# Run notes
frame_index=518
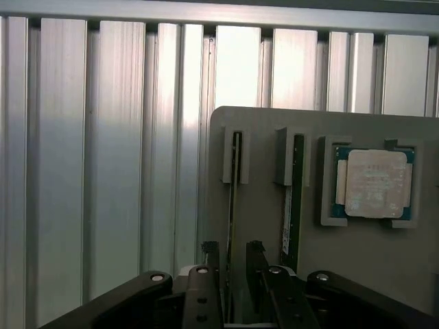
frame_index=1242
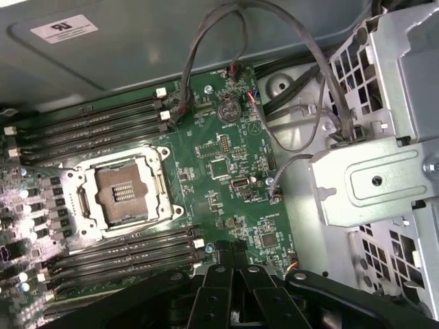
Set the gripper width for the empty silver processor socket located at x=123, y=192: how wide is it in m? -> 0.099 m
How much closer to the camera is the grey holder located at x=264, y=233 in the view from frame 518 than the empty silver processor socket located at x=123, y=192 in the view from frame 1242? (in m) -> 0.072 m
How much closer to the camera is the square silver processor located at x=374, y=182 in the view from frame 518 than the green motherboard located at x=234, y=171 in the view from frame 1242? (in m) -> 0.080 m
